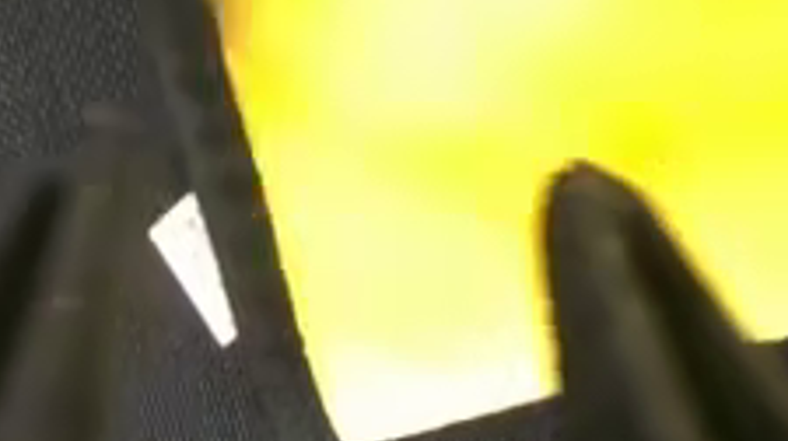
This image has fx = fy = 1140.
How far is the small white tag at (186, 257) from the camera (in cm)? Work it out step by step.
Physical size ≈ 2.2 cm
Opposite edges: (171, 212), (214, 338)
Apparent size = √((214 - 171)² + (338 - 212)²) = 133 px
Depth = focal length · physical size / apparent size = 1140 · 2.2 / 133 = 18.9 cm
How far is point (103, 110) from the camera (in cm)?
17.6
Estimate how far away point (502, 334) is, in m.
0.162
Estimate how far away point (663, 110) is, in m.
0.153
